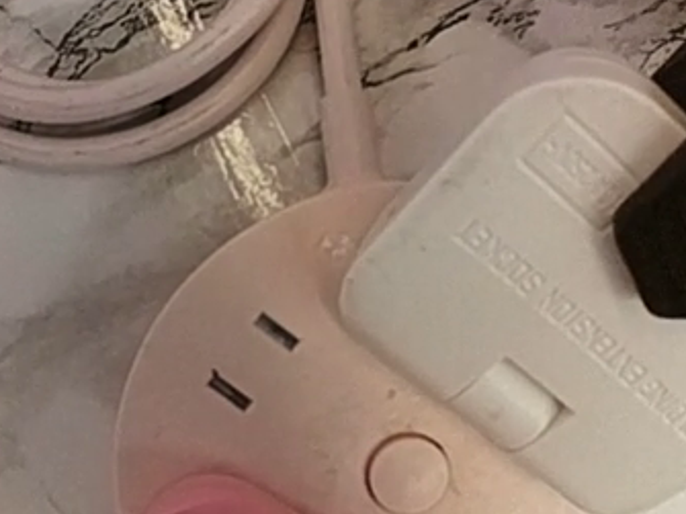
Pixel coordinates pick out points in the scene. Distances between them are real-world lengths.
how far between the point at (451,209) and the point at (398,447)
Looks like 4.6 centimeters.
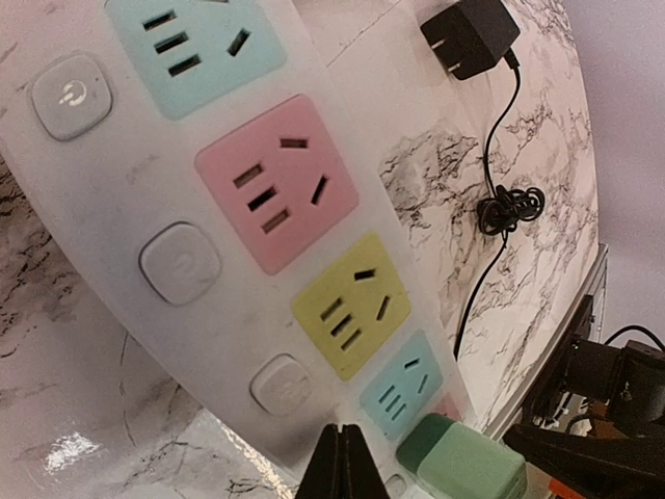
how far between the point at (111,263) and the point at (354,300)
Looks like 6.4 centimeters.
